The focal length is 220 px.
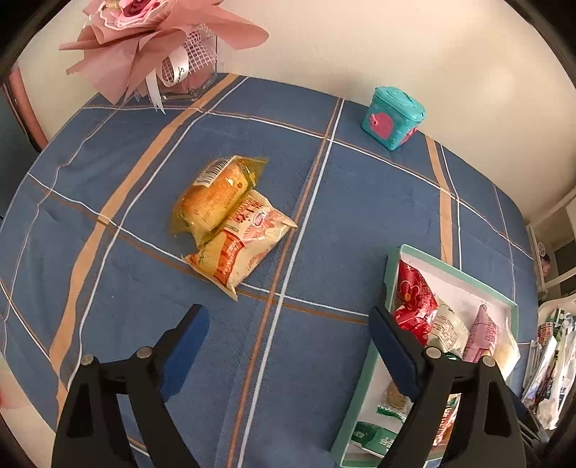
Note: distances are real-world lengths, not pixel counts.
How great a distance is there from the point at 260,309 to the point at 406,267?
143mm

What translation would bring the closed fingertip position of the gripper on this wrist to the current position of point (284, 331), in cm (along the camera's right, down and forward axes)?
(-0.1, 4.0, 5.8)

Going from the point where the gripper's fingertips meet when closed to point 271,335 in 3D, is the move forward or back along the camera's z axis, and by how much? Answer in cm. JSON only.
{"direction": "forward", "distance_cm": 5.5}

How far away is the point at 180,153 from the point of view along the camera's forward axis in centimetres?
24.9

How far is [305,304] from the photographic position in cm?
20.1

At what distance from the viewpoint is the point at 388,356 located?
0.081 m

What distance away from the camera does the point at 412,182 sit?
0.929 ft

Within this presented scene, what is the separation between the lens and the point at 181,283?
0.191 metres

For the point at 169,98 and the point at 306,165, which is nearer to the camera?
the point at 306,165

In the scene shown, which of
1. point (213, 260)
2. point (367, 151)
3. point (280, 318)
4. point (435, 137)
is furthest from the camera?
point (435, 137)

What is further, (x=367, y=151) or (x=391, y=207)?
(x=367, y=151)

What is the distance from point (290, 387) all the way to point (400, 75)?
499 millimetres

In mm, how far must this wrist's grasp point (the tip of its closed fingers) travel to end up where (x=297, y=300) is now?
73

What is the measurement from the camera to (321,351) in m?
0.186

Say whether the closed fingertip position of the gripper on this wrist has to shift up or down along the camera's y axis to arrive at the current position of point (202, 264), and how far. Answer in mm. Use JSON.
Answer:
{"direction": "up", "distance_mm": 21}

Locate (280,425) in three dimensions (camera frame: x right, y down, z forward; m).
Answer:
(-0.005, 0.161, 0.152)

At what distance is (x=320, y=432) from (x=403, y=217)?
0.265 metres

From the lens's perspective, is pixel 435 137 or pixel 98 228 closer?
pixel 98 228

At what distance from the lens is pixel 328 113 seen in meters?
0.321

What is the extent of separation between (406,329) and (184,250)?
218 millimetres

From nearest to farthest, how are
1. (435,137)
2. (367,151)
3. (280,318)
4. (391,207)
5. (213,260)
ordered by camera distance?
(213,260) < (280,318) < (391,207) < (367,151) < (435,137)

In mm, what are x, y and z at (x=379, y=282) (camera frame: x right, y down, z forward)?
(99, 37, 219)

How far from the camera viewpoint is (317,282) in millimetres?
211

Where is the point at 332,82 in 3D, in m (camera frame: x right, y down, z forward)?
(0.088, -0.319, 0.334)

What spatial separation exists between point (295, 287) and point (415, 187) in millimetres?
235

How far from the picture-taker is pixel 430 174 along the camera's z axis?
0.301 metres

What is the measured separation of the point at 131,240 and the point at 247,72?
0.394m
